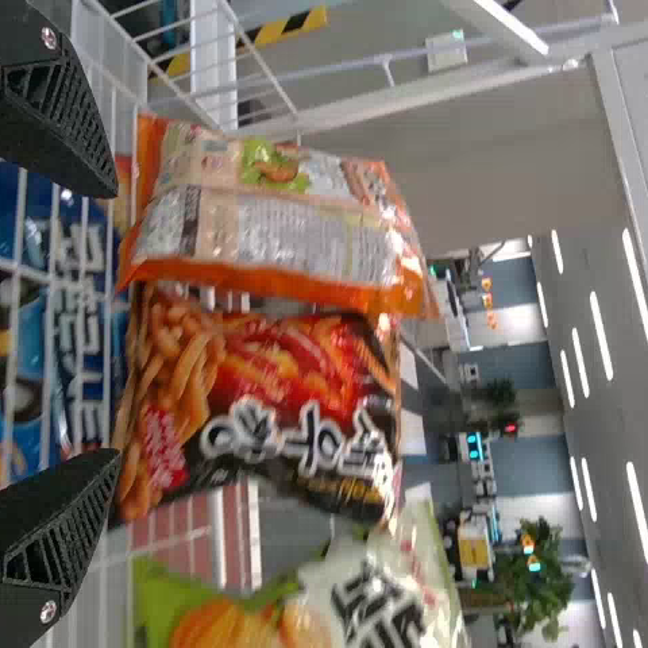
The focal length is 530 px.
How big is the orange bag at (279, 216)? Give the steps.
Real size ≈ 20.8 cm
Opposite edges: (137, 202), (413, 230)
Size in pixels = √((413 − 137)² + (230 − 202)²) = 277 px
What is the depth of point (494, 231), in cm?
202.8
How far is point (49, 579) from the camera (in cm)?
12.5
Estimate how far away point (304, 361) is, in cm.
35.1
